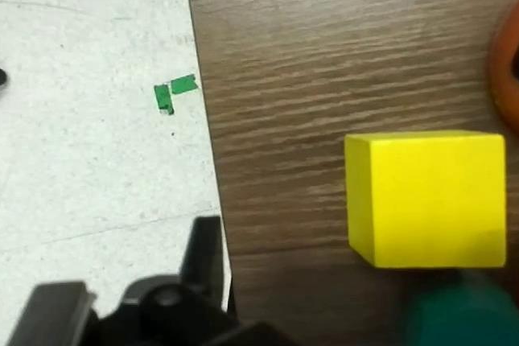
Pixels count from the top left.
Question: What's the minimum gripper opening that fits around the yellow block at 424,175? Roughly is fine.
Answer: ~50 millimetres

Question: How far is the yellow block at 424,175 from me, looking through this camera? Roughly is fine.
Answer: ~177 millimetres

